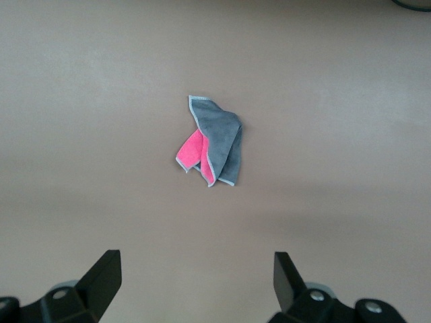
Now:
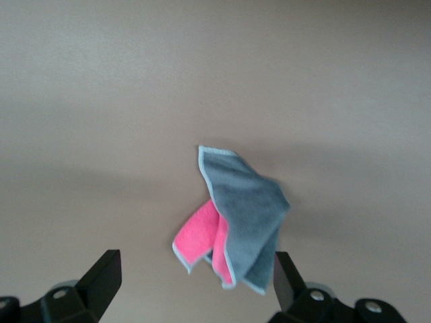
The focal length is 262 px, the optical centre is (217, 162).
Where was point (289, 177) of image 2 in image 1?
[243, 112]
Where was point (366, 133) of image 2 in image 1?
[285, 82]
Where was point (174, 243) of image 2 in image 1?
[176, 157]
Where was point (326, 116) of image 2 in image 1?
[261, 74]
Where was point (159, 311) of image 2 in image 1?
[169, 207]
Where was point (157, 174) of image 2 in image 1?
[165, 114]
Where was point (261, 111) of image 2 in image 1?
[223, 73]
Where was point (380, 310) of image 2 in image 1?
on the gripper
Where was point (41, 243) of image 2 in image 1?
[94, 164]
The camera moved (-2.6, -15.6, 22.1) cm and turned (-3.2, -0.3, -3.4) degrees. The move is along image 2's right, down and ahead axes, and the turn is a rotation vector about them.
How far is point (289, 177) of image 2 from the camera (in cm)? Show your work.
Same point in image 1: (243, 112)
Lens distortion: small
Corrected for the turn = (243, 112) rotated by (3.2, 0.3, 3.4) degrees = (248, 98)
Parallax in y = 98 - 177 = -79 px
Pixels from centre = 98 - 162 = -64 px
Depth = (focal length × move down - pixels from centre × move ahead) / parallax = (262 × (-15.6) - (-64) × 22.1) / (-79) = (-4087.2 - (-1414.4)) / (-79) = -2672.8 / (-79) = 33.8 cm
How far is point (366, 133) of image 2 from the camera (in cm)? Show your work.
Same point in image 1: (285, 82)
Lens distortion: small
Corrected for the turn = (285, 82) rotated by (3.2, 0.3, 3.4) degrees = (293, 70)
Parallax in x = 293 - 366 = -73 px
Pixels from centre = 293 - 217 = 76 px
Depth = (focal length × move right - pixels from centre × move ahead) / parallax = (262 × (-2.6) - 76 × 22.1) / (-73) = (-681.2 - 1679.6) / (-73) = -2360.8 / (-73) = 32.3 cm
